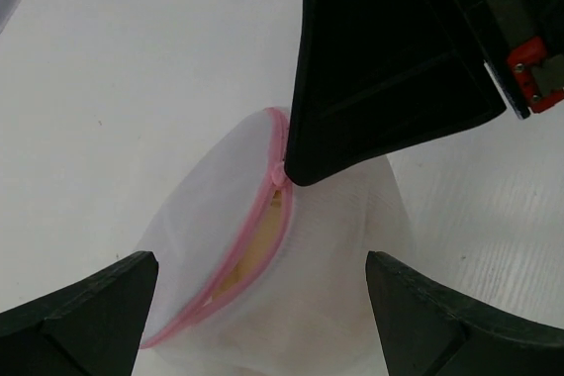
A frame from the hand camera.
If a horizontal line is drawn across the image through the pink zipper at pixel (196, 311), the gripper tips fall above it.
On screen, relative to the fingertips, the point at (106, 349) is lower.
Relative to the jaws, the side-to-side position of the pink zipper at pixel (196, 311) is 3 centimetres left.
